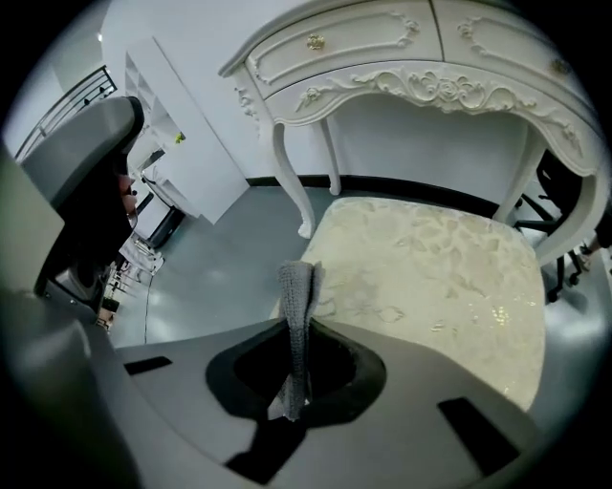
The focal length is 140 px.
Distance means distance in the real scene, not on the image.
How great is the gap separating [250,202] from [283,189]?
1.096ft

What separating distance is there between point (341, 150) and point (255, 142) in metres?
0.66

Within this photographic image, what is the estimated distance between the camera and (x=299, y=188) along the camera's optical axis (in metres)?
0.54

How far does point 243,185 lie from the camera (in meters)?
1.37

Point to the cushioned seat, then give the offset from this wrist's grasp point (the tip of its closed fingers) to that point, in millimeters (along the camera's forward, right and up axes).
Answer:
(431, 278), offset (3, 129, 22)

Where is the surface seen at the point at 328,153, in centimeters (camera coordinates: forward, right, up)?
(64.7, 12.6, 46.9)

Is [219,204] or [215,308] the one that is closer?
[215,308]

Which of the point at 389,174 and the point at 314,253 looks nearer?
the point at 314,253

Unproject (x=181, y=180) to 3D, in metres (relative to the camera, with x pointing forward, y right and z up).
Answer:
(0.912, -0.997, 0.545)

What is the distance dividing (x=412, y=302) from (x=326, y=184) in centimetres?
95.8

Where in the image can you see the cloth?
[298, 314]

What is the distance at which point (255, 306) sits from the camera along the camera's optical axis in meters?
0.71

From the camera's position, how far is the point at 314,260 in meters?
0.17

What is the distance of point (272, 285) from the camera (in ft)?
2.42

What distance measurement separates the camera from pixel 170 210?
68.61 inches

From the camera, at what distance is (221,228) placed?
1197 millimetres

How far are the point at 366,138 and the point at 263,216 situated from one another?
0.83 metres

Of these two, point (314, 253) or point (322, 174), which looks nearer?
point (314, 253)

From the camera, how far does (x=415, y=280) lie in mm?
116
